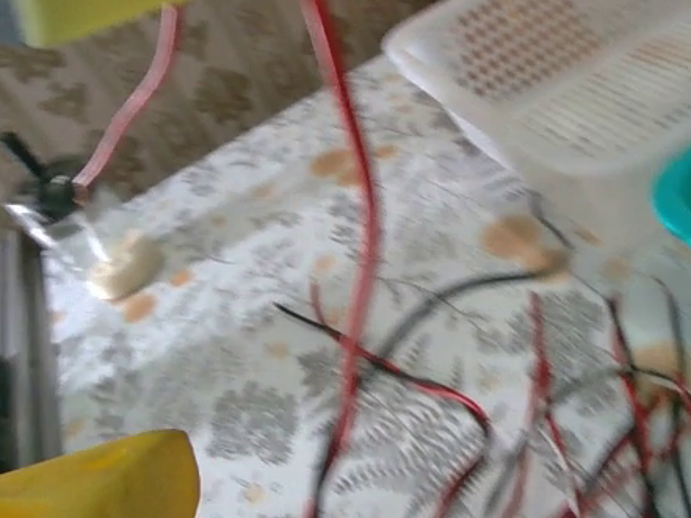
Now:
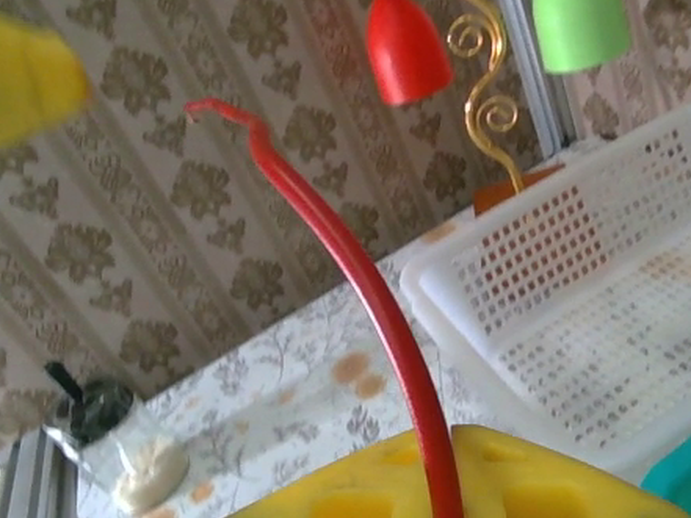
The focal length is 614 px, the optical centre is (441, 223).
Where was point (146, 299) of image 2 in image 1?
[103, 108]
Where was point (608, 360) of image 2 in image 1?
[599, 133]
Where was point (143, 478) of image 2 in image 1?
[117, 264]
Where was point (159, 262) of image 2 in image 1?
[114, 65]
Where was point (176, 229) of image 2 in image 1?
[131, 30]
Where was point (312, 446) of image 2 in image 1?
[293, 230]
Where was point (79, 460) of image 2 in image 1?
[47, 239]
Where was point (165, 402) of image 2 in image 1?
[133, 208]
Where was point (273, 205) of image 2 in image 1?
[237, 8]
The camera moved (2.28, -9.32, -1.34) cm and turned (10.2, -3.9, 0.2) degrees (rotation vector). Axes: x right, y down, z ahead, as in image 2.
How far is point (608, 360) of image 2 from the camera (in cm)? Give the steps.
In image 1: (599, 133)
Lens distortion: small
With the camera's turn undone = (599, 133) rotated by (-10.2, 3.9, -0.2) degrees = (643, 242)
Parallax in y = 242 - 360 = -118 px
Pixels from centre = 242 - 223 = 19 px
Depth = (focal length * move down - pixels from centre * move ahead) / parallax = (614 * (-9.32) - 19 * (-1.34)) / (-118) = (-5722.48 - (-25.46)) / (-118) = -5697.02 / (-118) = 48.3 cm
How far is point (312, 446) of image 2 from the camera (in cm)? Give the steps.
In image 1: (293, 230)
Lens distortion: small
With the camera's turn undone = (293, 230) rotated by (-10.2, 3.9, -0.2) degrees = (335, 340)
Parallax in y = 340 - 446 = -106 px
Pixels from centre = 340 - 223 = 117 px
Depth = (focal length * move down - pixels from centre * move ahead) / parallax = (614 * (-9.32) - 117 * (-1.34)) / (-106) = (-5722.48 - (-156.78)) / (-106) = -5565.7 / (-106) = 52.5 cm
